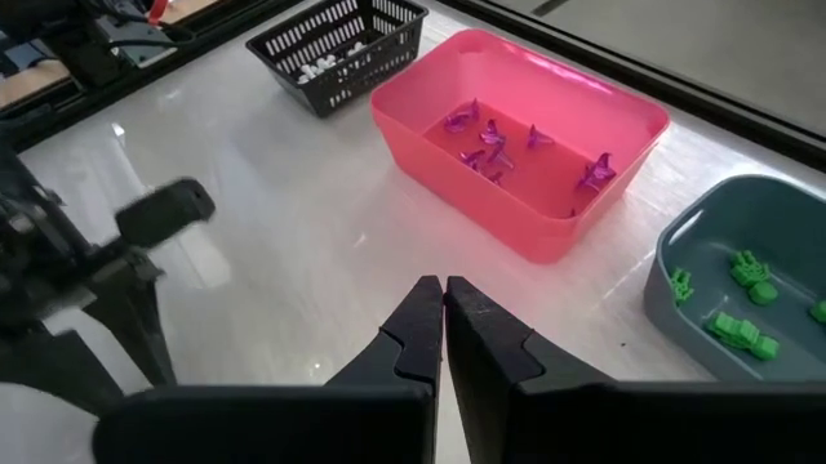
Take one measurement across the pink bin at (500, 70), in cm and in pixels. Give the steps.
Physical span ≈ 13.5 cm
Opposite edges: (453, 205), (555, 62)
Apparent span = sqrt((555 - 453)^2 + (205 - 62)^2) = 176 px
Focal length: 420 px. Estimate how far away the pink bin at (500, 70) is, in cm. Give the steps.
Distance = focal length * physical span / apparent span = 420 * 13.5 / 176 = 32.2 cm
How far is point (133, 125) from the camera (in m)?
0.45
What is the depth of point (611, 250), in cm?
29.5
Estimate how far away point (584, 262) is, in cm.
29.3
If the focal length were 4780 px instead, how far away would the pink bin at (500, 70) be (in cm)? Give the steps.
Distance = focal length * physical span / apparent span = 4780 * 13.5 / 176 = 366.6 cm
